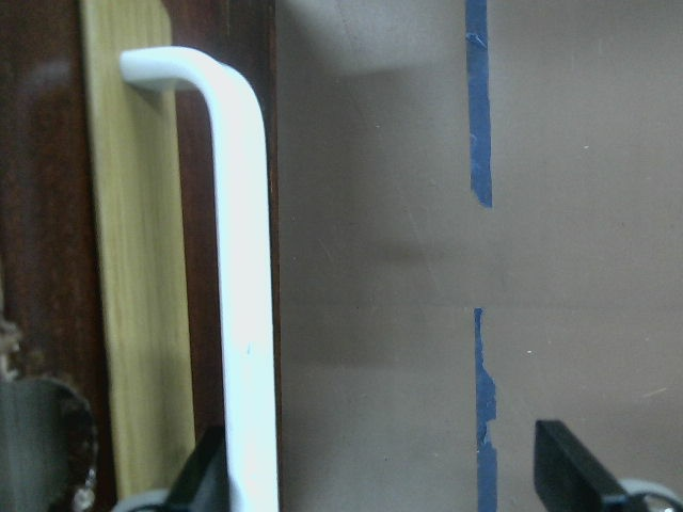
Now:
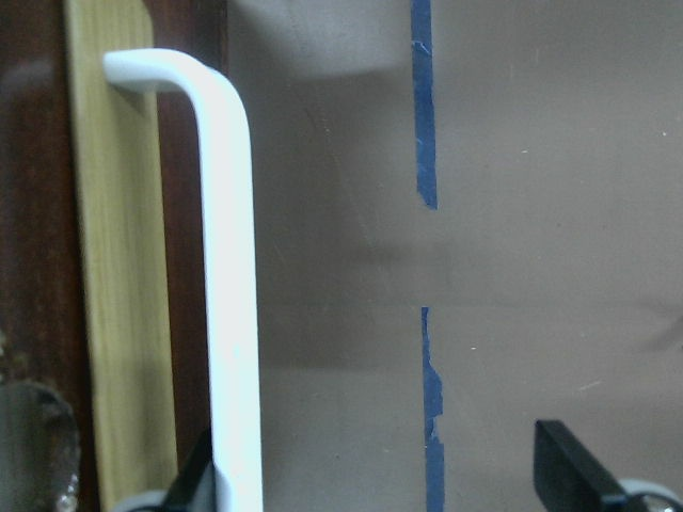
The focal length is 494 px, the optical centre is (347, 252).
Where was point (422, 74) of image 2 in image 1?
[476, 67]
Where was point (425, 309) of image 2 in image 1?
[478, 311]
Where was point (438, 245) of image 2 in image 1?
[492, 245]
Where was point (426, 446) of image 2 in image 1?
[478, 451]
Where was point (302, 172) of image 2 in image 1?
[351, 169]
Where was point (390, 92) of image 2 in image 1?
[443, 86]
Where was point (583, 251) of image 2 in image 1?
[649, 251]
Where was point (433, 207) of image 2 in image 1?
[488, 205]
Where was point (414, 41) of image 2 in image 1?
[469, 33]
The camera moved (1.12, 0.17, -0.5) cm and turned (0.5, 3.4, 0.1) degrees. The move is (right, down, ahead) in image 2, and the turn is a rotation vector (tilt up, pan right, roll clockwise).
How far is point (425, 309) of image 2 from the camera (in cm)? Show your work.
Match in image 1: (478, 311)
Lens distortion: small
Without the rotation = (478, 311) rotated by (-0.5, -3.4, -0.1) degrees = (447, 314)
Parallax in x = 447 − 425 = 22 px
Pixels from centre = 447 − 347 = 100 px
Depth = (focal length × move right − pixels from centre × move ahead) / parallax = (494 × 1.12 − 100 × (-0.5)) / 22 = (553.28 − (-50)) / 22 = 603.28 / 22 = 27.4 cm
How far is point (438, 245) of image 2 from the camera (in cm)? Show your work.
Match in image 1: (492, 245)
Lens distortion: small
Without the rotation = (492, 245) rotated by (-0.5, -3.4, -0.1) degrees = (461, 249)
Parallax in x = 461 − 438 = 23 px
Pixels from centre = 461 − 347 = 114 px
Depth = (focal length × move right − pixels from centre × move ahead) / parallax = (494 × 1.12 − 114 × (-0.5)) / 23 = (553.28 − (-57)) / 23 = 610.28 / 23 = 26.5 cm
